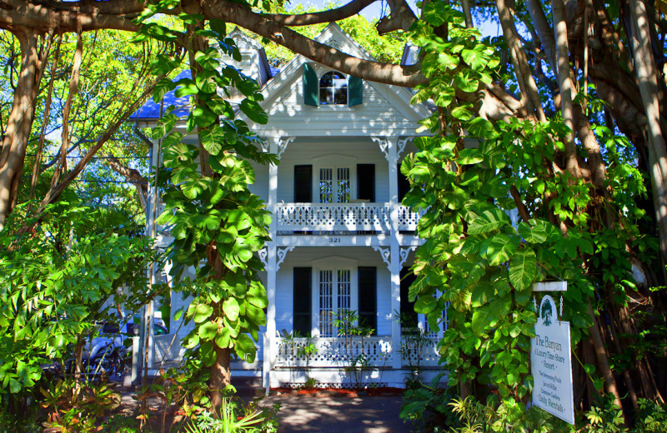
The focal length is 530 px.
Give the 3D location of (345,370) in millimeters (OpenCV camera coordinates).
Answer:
(276, 3525, 12016)

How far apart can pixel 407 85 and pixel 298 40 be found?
1220 mm

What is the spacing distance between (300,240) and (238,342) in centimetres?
823

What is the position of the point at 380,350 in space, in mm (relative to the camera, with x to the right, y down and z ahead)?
(1097, 3117, 12281)

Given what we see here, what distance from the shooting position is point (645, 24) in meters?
5.21

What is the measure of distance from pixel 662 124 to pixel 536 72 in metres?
1.94

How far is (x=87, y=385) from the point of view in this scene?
195 inches

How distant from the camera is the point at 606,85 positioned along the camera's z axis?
600 cm

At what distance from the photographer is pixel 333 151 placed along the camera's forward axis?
14625 millimetres

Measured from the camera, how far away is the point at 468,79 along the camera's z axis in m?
4.65

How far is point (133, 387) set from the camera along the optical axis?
1138cm

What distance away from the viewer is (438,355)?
12312mm

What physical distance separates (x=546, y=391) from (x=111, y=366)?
11.4 meters

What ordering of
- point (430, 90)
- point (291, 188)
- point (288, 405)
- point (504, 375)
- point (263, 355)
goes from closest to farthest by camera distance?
point (504, 375) → point (430, 90) → point (288, 405) → point (263, 355) → point (291, 188)

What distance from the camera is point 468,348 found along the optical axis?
4.32 meters

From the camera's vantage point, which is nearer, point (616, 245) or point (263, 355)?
point (616, 245)

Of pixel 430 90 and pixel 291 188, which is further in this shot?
pixel 291 188

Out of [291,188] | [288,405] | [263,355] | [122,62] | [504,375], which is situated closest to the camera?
[504,375]

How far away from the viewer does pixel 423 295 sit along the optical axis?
5047mm

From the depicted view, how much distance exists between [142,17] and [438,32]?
107 inches

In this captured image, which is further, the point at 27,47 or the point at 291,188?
the point at 291,188

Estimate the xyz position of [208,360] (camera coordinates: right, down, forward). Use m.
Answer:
(-1.11, 1.27, 4.66)

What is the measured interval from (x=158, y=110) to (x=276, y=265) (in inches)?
205
